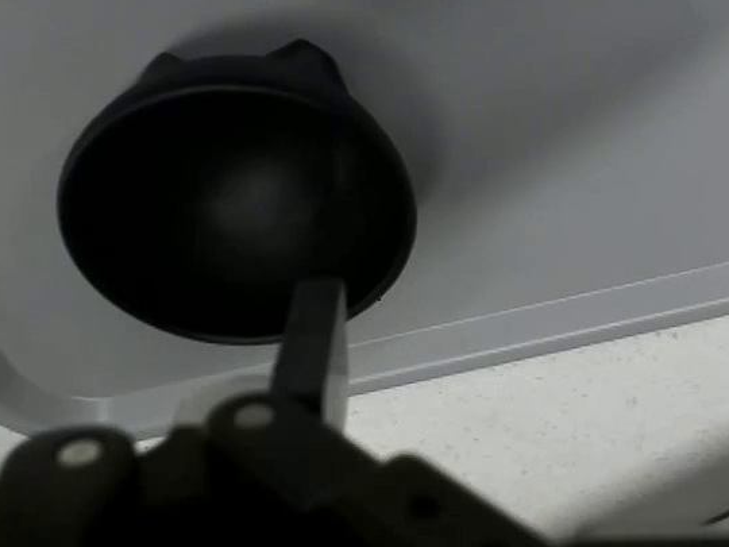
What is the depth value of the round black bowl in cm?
35.9 cm.
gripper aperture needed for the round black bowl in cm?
11.8 cm.
